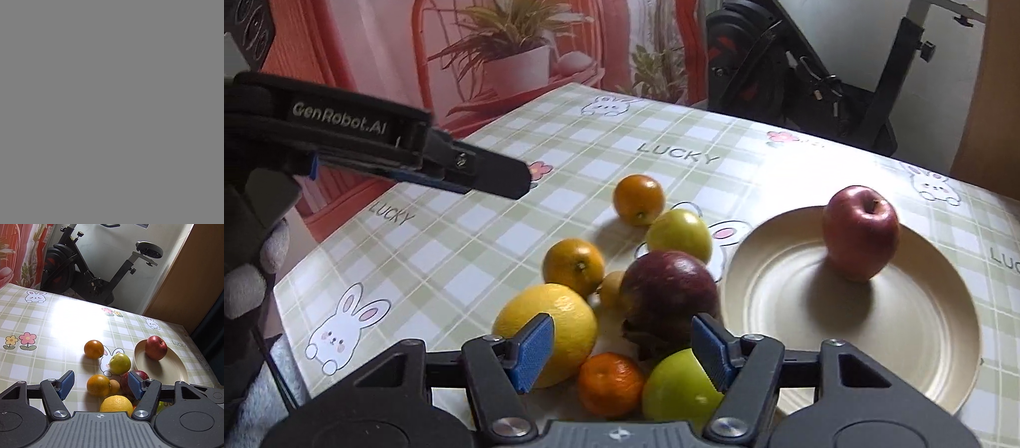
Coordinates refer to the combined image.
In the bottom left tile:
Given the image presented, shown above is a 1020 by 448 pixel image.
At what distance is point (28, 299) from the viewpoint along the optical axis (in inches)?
14.08

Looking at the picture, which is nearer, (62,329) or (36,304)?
(62,329)

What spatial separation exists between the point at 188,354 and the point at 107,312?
36.4 cm

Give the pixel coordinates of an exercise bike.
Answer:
(97,288)

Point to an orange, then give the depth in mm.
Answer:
(98, 385), 216 mm

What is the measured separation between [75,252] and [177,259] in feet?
2.54

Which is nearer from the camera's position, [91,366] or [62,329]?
[91,366]

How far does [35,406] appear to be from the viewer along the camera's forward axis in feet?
0.57

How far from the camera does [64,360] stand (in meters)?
0.27

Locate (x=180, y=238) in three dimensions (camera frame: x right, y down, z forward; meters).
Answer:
(0.481, -0.666, 0.678)

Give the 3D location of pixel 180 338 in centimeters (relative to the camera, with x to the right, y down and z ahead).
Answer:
(30.8, 0.9, 56.9)

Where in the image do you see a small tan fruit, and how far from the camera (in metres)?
[115,385], 0.243 metres

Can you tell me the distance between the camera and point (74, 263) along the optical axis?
3.190ft

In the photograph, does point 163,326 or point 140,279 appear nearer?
point 163,326

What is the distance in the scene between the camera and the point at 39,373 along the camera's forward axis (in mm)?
219

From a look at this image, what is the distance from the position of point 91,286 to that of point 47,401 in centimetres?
107.9

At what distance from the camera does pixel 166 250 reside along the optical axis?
0.99 m

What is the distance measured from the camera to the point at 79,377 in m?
0.25

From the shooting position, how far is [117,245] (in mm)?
1060

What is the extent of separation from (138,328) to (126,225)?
1.05 metres
